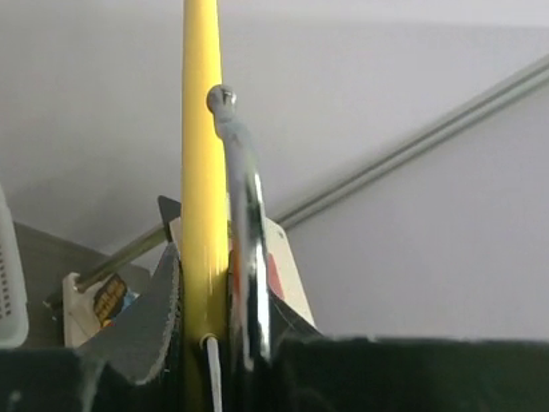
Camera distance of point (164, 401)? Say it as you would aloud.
Seven centimetres.
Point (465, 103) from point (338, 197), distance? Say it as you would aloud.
Twenty-seven centimetres.
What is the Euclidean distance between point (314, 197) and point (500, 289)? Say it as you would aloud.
Thirty-six centimetres.
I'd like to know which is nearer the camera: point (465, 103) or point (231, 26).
Point (231, 26).
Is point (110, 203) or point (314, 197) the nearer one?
Point (110, 203).
